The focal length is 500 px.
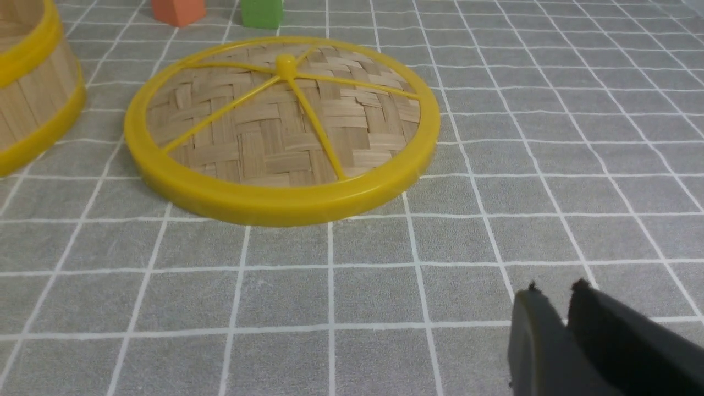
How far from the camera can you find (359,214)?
1.022ft

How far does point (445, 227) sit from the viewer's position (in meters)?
0.307

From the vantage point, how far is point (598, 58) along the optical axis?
478 mm

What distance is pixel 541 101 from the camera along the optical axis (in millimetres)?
417

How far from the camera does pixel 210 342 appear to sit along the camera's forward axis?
0.244 m

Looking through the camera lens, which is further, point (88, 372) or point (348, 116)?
point (348, 116)

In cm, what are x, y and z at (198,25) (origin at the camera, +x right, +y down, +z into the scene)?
(-16.4, -18.2, 50.2)

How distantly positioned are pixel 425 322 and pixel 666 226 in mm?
174

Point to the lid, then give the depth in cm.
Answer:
(281, 128), 32.1 cm

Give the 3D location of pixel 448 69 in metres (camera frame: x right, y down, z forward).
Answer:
(0.078, -0.125, 0.453)

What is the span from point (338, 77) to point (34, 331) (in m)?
0.244

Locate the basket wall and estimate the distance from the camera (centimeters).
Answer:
(33, 104), 32.8 centimeters

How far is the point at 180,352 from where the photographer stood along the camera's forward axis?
9.45 inches

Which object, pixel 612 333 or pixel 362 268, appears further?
pixel 362 268

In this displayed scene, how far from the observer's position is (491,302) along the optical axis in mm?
267

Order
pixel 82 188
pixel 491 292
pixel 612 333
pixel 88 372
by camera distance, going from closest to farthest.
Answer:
1. pixel 612 333
2. pixel 88 372
3. pixel 491 292
4. pixel 82 188

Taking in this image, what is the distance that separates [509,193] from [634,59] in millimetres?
258

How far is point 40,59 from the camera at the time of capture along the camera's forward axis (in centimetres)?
32.7

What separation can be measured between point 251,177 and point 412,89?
154 millimetres
